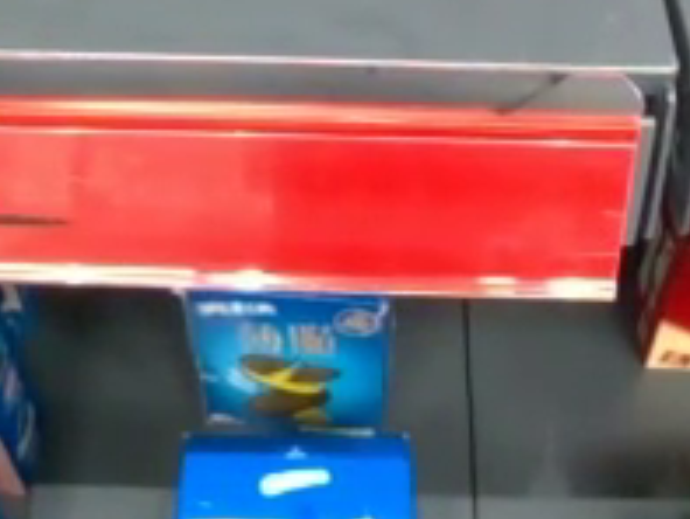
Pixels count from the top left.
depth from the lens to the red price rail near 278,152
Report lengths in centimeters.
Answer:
23.0 centimeters from the camera.
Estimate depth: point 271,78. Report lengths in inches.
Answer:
Roughly 9.0 inches from the viewpoint.
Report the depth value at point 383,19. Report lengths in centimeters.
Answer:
Somewhere near 23.5 centimeters.
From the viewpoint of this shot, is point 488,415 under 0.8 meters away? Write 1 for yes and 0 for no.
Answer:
1
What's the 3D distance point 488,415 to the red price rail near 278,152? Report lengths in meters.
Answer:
They're about 0.440 meters apart.
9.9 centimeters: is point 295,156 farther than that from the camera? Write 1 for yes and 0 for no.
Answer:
1
